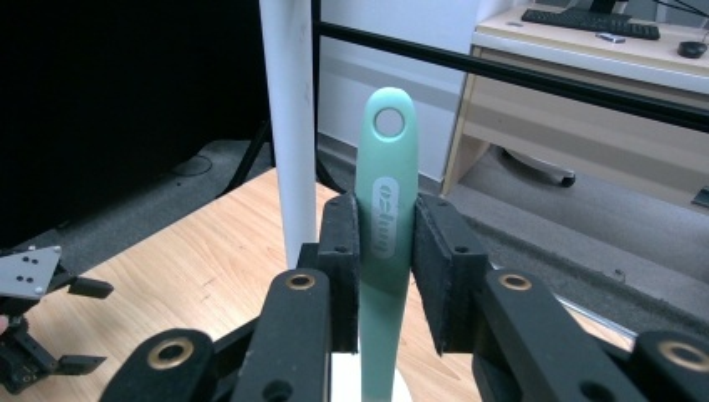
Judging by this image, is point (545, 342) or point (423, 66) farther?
point (423, 66)

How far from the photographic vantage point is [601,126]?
122.3 centimetres

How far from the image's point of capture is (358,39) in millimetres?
1213

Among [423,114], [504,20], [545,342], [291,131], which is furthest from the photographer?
[423,114]

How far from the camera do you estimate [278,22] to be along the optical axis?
133mm

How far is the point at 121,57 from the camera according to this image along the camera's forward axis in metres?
1.33

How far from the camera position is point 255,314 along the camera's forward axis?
47.1cm

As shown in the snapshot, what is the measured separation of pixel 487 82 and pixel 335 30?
60.5 cm

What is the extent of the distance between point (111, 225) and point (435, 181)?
142.8 cm

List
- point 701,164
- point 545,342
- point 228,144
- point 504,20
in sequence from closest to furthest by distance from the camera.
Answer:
point 545,342 → point 701,164 → point 504,20 → point 228,144

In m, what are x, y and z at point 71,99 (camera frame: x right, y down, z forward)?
(-0.983, -0.350, 1.252)

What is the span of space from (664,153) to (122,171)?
2.00m

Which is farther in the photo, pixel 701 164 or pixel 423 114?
pixel 423 114

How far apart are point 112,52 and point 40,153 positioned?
42.9 cm

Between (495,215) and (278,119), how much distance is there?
5.355 feet

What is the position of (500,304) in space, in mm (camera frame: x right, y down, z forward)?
(25, 18, 62)

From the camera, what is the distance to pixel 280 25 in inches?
5.25

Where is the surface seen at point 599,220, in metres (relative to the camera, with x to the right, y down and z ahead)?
(1.115, 0.089, 1.640)

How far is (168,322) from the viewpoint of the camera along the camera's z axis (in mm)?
457

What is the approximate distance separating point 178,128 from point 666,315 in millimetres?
2055

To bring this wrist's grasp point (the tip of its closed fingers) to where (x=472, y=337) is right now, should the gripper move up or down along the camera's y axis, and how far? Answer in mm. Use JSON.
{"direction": "down", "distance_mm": 23}

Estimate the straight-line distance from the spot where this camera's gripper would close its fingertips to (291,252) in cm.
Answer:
10.8

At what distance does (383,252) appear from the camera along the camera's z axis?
0.347 ft

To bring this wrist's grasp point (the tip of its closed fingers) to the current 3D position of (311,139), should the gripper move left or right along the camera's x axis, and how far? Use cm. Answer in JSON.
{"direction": "left", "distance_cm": 2.8}

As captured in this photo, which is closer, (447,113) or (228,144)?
(447,113)

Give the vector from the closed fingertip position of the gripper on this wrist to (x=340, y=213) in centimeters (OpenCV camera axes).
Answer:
(-1.2, -0.3, -2.1)

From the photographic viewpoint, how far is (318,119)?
6.493ft
